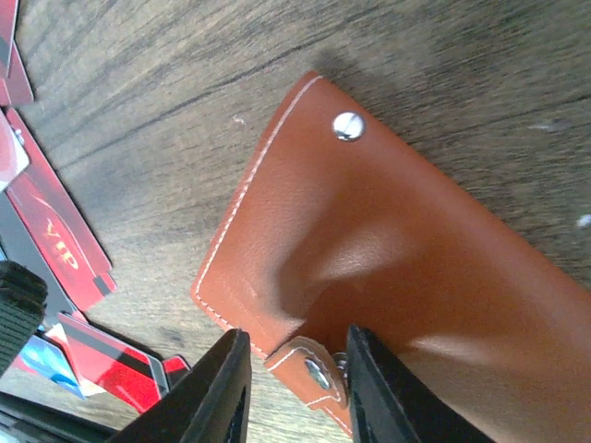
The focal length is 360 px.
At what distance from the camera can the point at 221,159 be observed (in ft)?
0.373

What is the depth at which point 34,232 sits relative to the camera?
201 millimetres

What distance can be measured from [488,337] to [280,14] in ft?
0.292

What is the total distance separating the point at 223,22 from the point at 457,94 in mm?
62

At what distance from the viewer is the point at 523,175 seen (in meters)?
0.075

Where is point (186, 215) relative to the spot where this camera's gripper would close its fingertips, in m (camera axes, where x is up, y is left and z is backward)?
(0.037, 0.041, -0.038)

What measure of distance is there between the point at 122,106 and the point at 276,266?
0.082 m

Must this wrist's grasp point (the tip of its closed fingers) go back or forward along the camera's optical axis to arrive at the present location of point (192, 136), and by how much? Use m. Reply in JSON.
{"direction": "forward", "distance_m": 0.021}

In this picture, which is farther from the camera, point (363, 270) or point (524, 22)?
point (363, 270)

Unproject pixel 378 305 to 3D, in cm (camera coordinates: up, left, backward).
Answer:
(-2.1, -2.1, -8.7)

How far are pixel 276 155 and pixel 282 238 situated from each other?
0.072ft

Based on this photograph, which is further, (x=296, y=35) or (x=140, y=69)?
(x=140, y=69)

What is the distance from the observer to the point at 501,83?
0.232 ft

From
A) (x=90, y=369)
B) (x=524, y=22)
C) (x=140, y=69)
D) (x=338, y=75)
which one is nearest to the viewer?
(x=524, y=22)

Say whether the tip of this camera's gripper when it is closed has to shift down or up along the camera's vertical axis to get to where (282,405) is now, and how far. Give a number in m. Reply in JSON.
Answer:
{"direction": "down", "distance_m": 0.043}

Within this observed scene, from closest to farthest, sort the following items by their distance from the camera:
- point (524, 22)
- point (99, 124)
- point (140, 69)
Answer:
point (524, 22)
point (140, 69)
point (99, 124)

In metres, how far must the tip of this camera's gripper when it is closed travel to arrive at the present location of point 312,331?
0.007

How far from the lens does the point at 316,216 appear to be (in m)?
0.087

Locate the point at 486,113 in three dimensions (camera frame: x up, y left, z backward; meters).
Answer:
(0.022, -0.040, -0.074)

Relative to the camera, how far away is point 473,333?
0.260ft

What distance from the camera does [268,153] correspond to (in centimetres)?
8.5

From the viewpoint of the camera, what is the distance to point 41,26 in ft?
0.432

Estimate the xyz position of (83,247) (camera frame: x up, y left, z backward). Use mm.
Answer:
(-13, 105, -179)

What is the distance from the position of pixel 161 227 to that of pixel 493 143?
4.64 inches

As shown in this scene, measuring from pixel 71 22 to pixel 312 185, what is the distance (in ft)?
0.356

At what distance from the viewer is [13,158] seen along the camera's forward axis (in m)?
0.177

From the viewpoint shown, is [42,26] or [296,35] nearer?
[296,35]
